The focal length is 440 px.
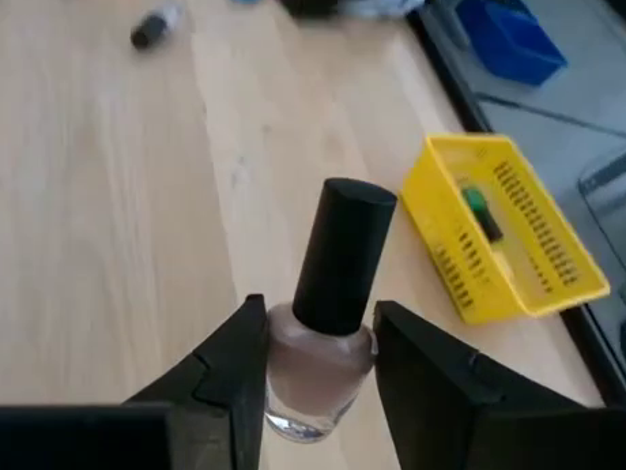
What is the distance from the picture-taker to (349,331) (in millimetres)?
98

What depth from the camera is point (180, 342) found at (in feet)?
0.763

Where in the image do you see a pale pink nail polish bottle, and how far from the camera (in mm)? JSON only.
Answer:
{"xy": [330, 314], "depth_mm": 95}

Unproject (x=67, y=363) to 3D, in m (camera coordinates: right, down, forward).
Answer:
(-0.118, 0.062, 0.201)

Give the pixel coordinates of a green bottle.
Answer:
[476, 210]

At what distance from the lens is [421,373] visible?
7.6 cm

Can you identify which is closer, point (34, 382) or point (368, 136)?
point (34, 382)

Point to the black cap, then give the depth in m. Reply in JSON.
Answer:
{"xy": [344, 252], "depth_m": 0.090}

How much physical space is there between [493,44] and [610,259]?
143.3 centimetres

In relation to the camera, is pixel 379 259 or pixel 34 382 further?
pixel 34 382

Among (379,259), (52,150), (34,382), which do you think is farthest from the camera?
(52,150)

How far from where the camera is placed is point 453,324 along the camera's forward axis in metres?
0.338

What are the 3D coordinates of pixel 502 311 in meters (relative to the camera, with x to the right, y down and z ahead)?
(0.127, 0.052, 0.308)

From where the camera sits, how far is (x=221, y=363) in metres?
0.070

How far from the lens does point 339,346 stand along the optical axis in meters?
0.096

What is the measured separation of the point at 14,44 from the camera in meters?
0.282

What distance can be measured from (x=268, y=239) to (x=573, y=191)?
2664 millimetres

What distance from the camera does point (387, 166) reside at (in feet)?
1.316

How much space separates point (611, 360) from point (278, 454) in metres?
0.298

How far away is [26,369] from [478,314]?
0.287 meters
